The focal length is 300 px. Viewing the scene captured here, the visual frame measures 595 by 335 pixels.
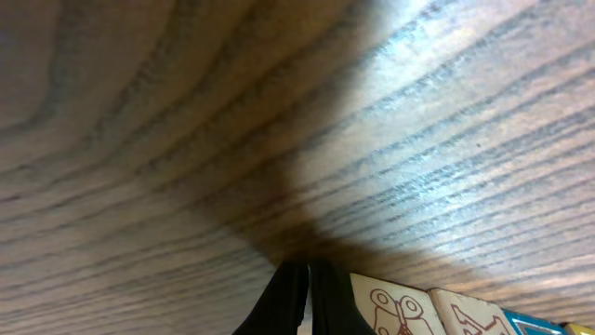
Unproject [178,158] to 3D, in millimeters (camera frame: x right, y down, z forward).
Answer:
(-30, -2, 77)

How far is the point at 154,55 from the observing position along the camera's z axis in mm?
63

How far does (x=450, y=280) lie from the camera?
102 millimetres

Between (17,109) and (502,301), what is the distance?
0.514ft

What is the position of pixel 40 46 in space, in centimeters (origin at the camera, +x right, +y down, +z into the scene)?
(-5.4, -2.5, 6.2)

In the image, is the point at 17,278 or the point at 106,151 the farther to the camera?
the point at 17,278

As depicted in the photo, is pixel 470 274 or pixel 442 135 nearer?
pixel 442 135

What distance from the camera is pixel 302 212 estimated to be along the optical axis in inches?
3.39

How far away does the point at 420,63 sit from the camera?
6.5 centimetres

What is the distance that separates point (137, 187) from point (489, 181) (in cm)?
9.5

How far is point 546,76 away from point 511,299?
0.268ft

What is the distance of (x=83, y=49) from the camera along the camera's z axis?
6.3 cm

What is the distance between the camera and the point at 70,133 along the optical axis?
0.239 ft

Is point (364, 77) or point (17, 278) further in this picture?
point (17, 278)

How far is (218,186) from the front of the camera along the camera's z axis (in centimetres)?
8.1

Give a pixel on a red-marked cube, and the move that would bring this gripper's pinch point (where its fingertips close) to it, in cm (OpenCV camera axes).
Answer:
(395, 310), offset (3.1, 1.0, -0.3)

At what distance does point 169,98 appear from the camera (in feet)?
0.224

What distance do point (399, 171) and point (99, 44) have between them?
75mm
